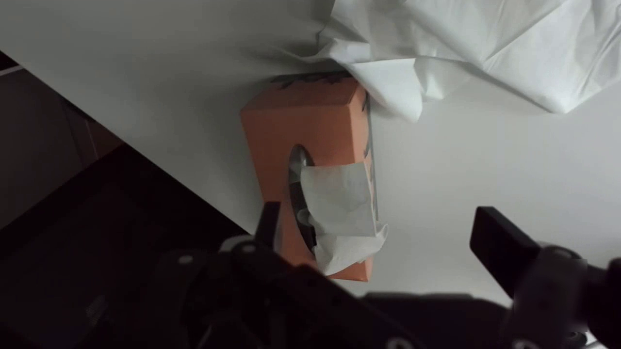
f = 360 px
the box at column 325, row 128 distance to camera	35.1 cm.
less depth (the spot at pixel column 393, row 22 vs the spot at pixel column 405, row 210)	The spot at pixel column 393, row 22.
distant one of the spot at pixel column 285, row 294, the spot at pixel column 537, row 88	The spot at pixel column 537, row 88.
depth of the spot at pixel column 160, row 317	8.4 cm.
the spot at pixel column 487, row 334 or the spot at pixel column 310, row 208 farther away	The spot at pixel column 310, row 208.
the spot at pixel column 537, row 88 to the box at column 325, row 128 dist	23.3 cm.
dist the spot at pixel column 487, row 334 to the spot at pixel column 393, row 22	35.7 cm.
